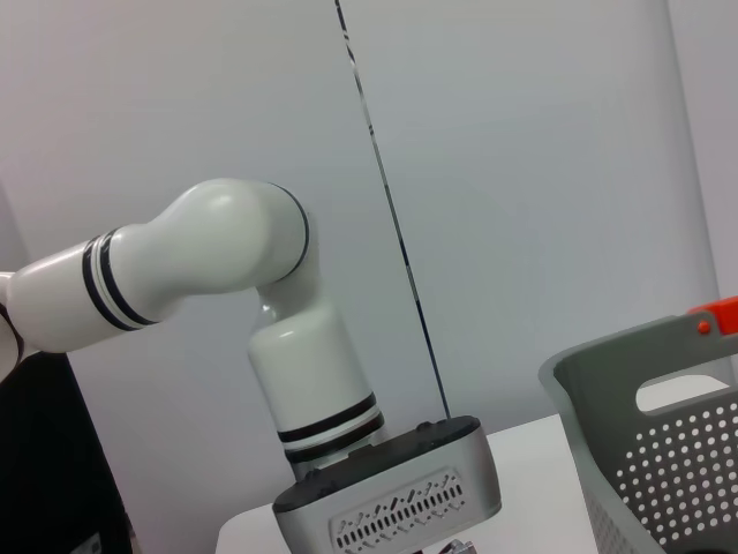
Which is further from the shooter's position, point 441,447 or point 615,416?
point 615,416

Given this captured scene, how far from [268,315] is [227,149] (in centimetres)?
37.9

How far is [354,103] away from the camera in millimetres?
760

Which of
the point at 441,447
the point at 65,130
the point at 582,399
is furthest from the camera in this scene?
the point at 65,130

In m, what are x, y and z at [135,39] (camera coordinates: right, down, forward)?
(-0.248, -0.249, 0.728)

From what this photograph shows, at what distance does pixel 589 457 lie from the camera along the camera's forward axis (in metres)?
0.392

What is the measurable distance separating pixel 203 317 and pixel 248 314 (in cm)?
5.0

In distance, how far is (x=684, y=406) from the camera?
488mm

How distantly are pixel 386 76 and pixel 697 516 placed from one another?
0.511 metres

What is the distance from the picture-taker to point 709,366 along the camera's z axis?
0.845m

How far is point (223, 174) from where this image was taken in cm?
76.6

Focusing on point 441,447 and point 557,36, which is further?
point 557,36

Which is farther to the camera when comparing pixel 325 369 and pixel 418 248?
pixel 418 248

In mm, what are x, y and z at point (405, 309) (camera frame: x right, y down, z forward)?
(35, 34, 820)

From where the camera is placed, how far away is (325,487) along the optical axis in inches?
15.20

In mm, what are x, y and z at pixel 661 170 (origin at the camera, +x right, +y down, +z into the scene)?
(323, -126, 797)

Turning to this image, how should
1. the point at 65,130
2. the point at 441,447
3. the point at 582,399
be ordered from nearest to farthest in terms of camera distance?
the point at 441,447 → the point at 582,399 → the point at 65,130

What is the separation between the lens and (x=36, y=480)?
0.825 m

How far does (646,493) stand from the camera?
49.6 centimetres

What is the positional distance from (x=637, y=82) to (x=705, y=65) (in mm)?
79

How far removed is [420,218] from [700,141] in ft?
1.008

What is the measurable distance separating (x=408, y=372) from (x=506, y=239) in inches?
7.70

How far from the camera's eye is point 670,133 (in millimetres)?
783
